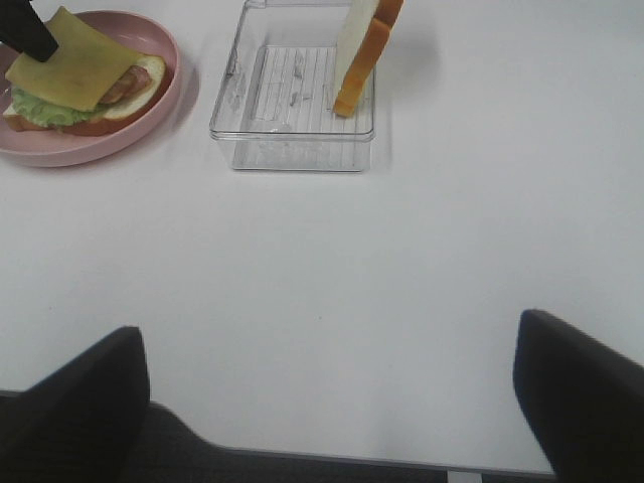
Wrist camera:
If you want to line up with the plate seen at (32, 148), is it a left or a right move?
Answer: left
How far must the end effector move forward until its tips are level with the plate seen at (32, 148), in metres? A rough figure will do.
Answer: 0.35 metres
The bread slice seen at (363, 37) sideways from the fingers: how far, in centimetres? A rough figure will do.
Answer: 4 centimetres to the right
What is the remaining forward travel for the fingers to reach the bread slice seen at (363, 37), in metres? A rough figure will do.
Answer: 0.31 metres
